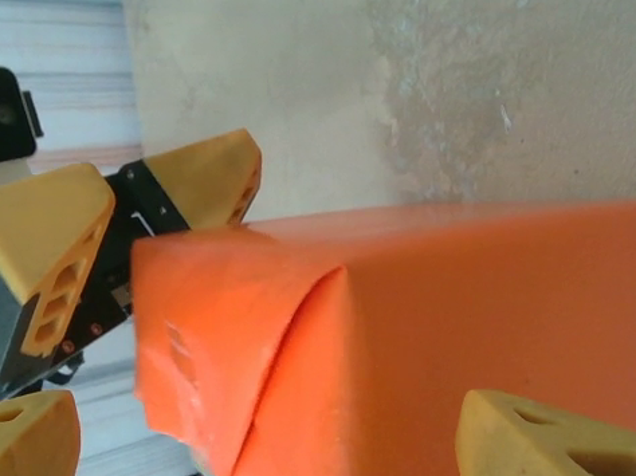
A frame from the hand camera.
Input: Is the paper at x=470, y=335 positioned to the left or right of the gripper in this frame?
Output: right
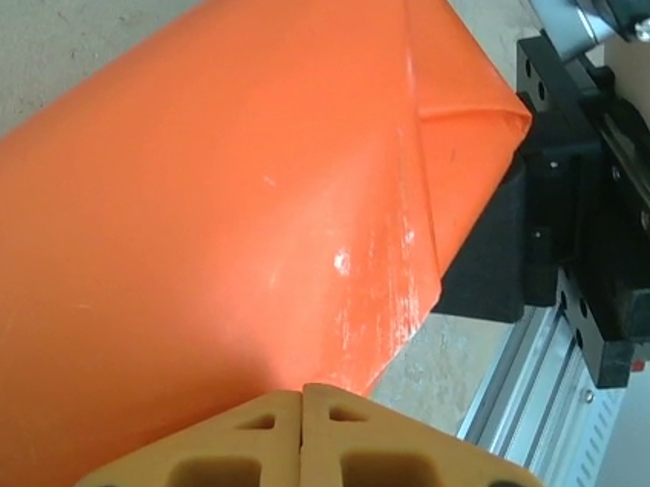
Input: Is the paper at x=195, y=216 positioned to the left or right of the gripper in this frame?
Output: left
